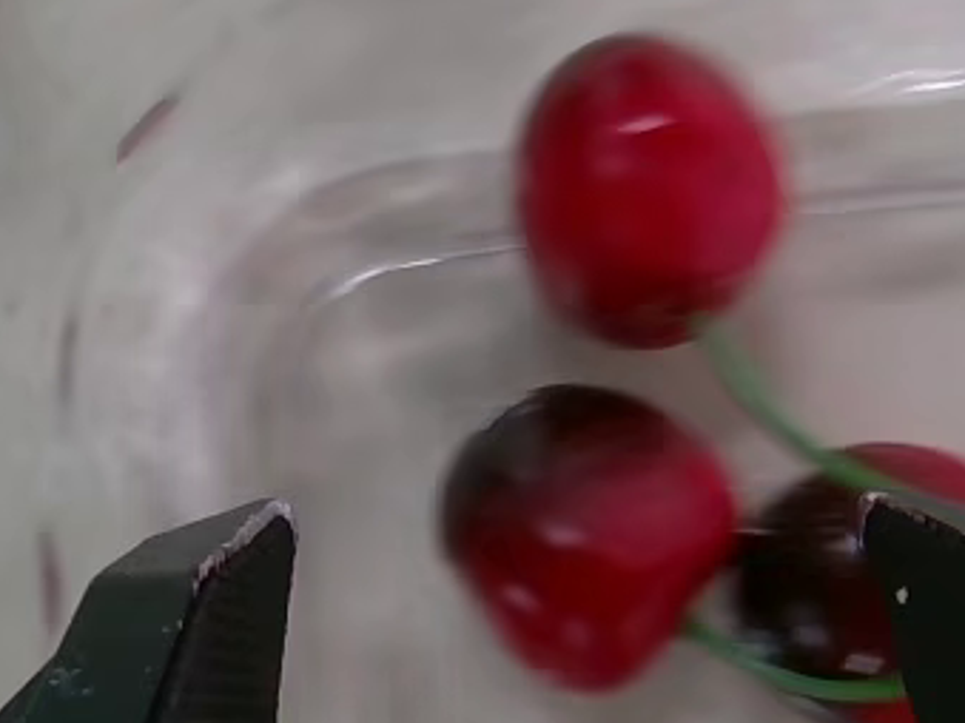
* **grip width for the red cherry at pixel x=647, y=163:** 29 millimeters
